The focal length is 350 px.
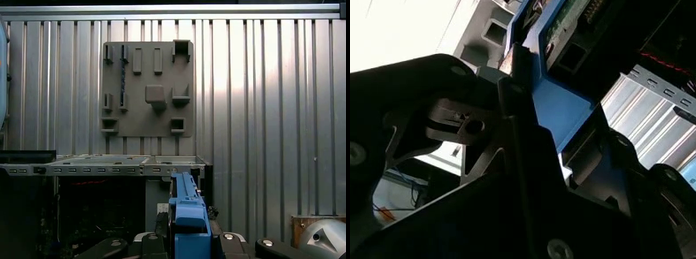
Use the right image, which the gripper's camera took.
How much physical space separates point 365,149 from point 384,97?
1.9 cm

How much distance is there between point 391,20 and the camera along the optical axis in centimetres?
46.9

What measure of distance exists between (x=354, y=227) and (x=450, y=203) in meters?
0.019

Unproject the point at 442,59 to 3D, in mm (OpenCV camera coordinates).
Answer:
(-25, -22, 107)

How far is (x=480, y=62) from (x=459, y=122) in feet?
1.234

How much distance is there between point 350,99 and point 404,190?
1.598 m

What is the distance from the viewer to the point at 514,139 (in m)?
0.090

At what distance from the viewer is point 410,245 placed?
0.062 m

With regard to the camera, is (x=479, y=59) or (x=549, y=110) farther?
(x=479, y=59)

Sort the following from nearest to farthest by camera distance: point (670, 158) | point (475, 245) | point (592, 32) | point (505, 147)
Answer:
point (475, 245)
point (505, 147)
point (592, 32)
point (670, 158)

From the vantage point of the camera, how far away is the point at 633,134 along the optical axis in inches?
22.78

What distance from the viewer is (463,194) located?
7.7 cm

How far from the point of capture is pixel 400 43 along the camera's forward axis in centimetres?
48.9

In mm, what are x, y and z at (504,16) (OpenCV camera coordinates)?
(-24, -144, 441)

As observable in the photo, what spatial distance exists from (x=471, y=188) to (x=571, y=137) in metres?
0.073

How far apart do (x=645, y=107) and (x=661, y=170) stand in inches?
17.83

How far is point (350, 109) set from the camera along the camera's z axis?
80mm

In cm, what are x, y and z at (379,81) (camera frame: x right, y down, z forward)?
(-3.7, -1.2, 9.0)

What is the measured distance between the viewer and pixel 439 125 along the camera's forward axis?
109mm

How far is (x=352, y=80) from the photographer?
0.285 ft

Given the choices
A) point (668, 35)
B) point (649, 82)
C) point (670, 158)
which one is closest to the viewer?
point (649, 82)

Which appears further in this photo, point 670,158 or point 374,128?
point 670,158

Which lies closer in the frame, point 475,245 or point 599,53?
point 475,245
